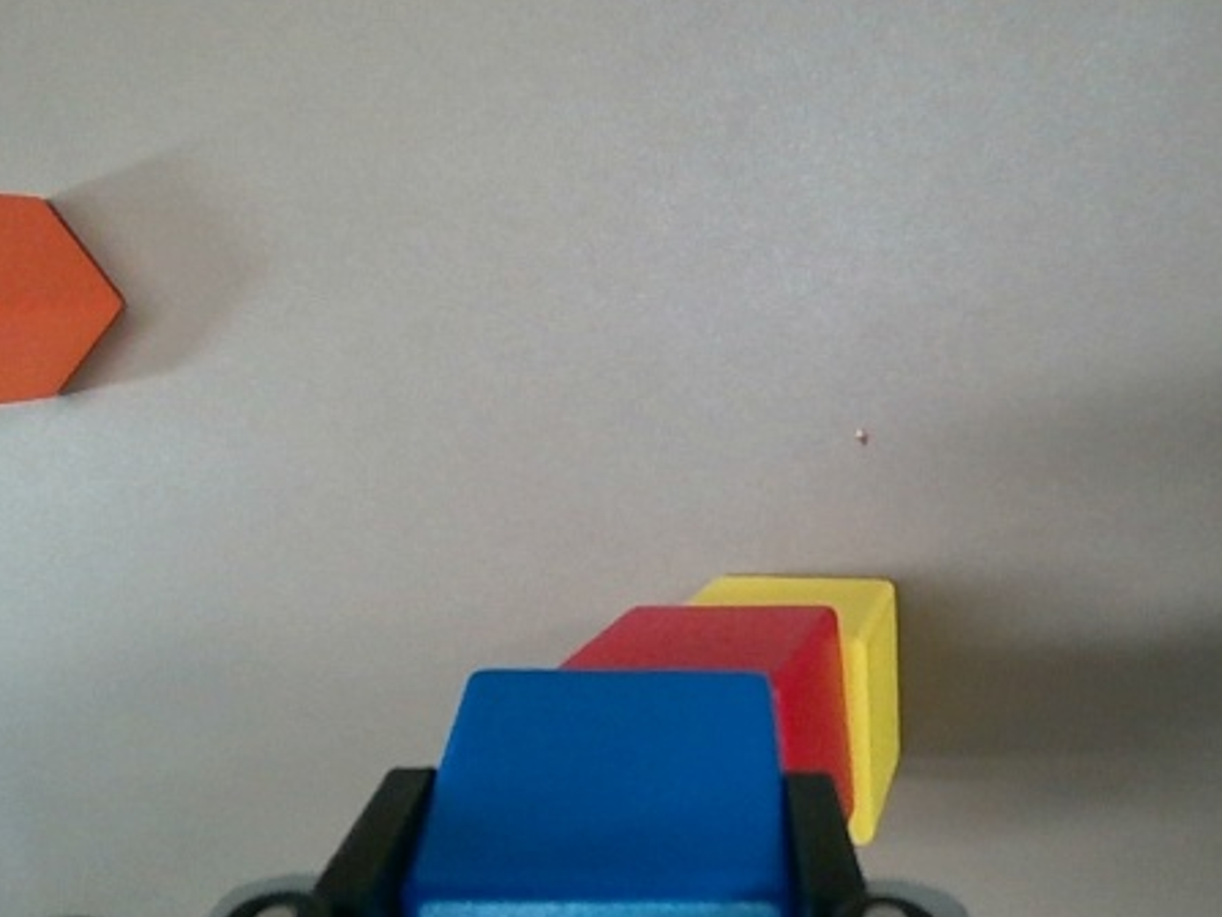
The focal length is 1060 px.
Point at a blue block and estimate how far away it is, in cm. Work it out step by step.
Location: (598, 885)
Edge pixels: (405, 884), (789, 884)
Apparent span = 789 − 405 = 384 px
Physical span ≈ 4.6 cm
Distance from the camera = focal length × physical span ÷ apparent span = 1060 × 4.6 ÷ 384 = 12.7 cm
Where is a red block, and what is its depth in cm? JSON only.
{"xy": [784, 645], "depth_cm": 20.1}
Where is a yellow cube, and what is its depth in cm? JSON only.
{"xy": [863, 604], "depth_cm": 25.7}
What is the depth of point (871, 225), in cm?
26.4
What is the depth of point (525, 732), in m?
0.150
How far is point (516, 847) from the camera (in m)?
0.130
